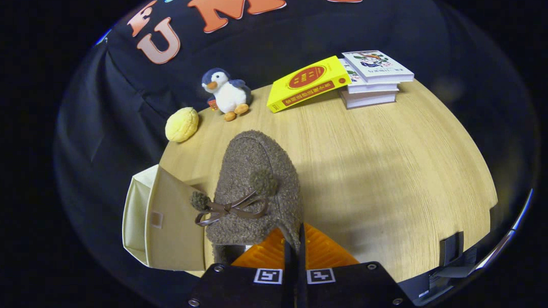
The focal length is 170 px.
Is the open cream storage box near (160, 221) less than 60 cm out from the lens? Yes.
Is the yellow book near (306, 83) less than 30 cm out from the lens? No.
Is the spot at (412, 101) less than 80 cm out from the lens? Yes.
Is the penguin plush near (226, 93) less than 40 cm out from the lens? No.
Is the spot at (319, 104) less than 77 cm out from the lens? Yes.
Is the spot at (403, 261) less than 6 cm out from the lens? No.
